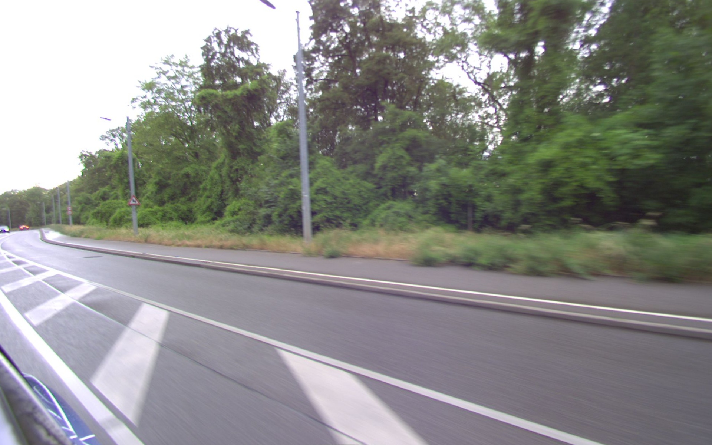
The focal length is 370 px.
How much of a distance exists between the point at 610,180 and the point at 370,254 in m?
7.21

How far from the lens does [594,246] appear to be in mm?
7900

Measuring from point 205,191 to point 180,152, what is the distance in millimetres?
4907

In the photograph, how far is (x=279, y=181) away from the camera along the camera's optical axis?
17.4 m

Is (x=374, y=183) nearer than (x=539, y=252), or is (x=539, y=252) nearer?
(x=539, y=252)

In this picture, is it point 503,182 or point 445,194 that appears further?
point 445,194

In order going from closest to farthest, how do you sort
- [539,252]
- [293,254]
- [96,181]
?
1. [539,252]
2. [293,254]
3. [96,181]

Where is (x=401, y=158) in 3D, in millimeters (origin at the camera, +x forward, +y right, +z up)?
(17502, 2399, 2877)

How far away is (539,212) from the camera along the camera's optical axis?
38.6 feet

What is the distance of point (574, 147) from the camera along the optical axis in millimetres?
11125

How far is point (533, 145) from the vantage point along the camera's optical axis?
1406 cm

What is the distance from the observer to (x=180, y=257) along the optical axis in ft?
52.6

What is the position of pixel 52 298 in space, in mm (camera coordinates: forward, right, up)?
(7891, -6364, -1595)

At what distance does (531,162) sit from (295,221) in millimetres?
10071

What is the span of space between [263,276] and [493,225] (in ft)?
31.3

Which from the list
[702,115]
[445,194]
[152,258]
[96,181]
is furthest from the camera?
[96,181]

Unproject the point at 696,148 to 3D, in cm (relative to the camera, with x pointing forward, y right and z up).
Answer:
(942, 882, 181)

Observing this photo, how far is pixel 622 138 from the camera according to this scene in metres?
10.6

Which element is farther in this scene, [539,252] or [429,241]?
[429,241]

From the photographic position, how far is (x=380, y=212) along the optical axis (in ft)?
56.2

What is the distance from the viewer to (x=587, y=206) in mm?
11433

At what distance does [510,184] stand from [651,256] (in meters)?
5.79

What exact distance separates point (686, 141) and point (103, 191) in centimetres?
7206
